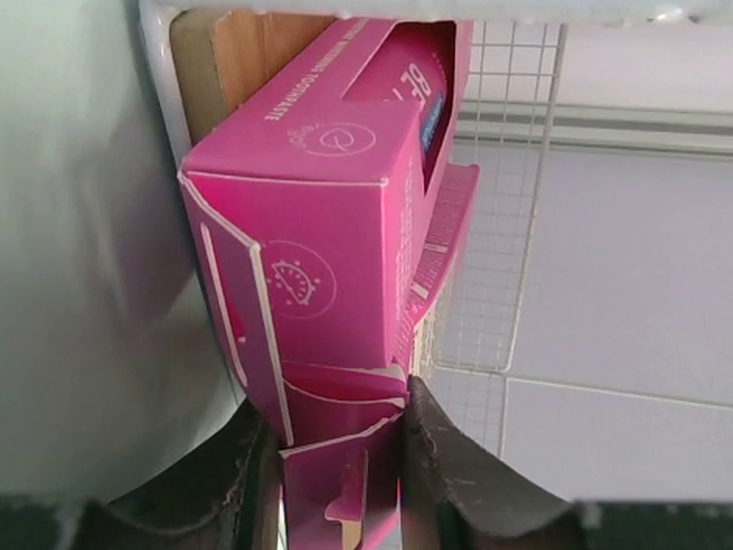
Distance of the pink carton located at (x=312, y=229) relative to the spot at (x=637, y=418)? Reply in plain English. Close to 47.8cm.
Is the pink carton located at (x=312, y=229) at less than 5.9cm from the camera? Nope
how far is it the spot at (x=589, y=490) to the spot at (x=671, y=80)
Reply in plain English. 34.1cm
